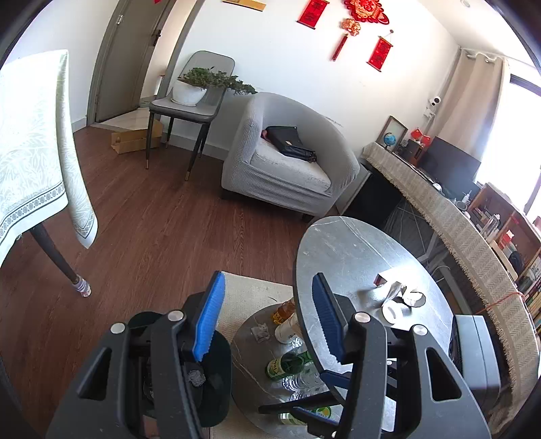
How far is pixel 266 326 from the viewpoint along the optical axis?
58.9cm

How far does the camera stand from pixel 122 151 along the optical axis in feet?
3.817

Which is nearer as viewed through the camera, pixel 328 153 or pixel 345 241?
pixel 345 241

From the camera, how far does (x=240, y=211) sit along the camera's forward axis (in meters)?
1.211

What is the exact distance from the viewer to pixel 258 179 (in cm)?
108.0

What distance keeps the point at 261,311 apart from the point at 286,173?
715 millimetres

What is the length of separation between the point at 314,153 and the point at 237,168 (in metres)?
0.563

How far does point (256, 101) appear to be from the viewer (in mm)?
1019

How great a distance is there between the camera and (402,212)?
1.603 m

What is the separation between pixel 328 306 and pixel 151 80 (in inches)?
122.22

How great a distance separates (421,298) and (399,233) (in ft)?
5.095

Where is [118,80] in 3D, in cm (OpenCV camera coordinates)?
(-154.7, -147.2, 131.5)

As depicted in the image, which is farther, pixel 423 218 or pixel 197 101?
pixel 423 218

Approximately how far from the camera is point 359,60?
1.130 m

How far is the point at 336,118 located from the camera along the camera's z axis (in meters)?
1.456

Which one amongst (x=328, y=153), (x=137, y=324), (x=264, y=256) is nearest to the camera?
(x=137, y=324)

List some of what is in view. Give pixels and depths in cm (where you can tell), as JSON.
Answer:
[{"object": "bin", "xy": [216, 378], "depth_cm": 38.9}, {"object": "round grey table", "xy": [358, 256], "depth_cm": 35.7}, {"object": "grey crumpled wad", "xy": [197, 377]}]

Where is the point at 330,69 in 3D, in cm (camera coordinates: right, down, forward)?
(47.1, -117.1, 119.8)
